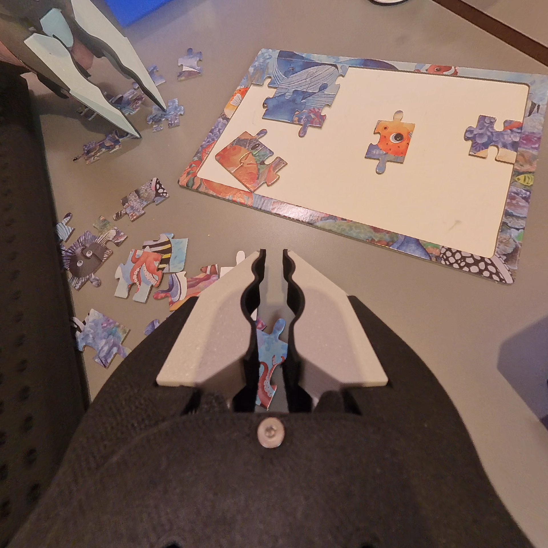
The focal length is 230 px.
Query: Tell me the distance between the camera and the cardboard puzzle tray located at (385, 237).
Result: I'd estimate 0.190 m.
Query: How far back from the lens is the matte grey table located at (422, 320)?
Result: Depth: 0.166 m.
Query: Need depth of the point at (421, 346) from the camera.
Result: 0.161 m from the camera.
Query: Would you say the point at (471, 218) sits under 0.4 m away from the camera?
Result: Yes.
